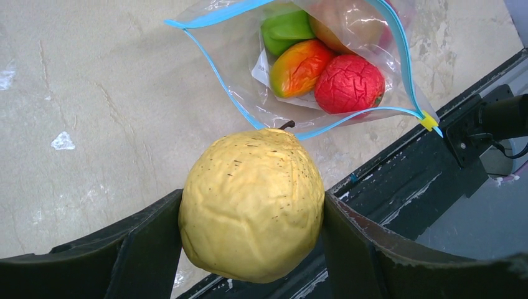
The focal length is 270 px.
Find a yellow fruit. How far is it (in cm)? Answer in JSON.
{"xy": [249, 219], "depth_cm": 10.6}
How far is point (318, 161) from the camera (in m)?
0.334
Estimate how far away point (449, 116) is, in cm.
42.8
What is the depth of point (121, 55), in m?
0.266
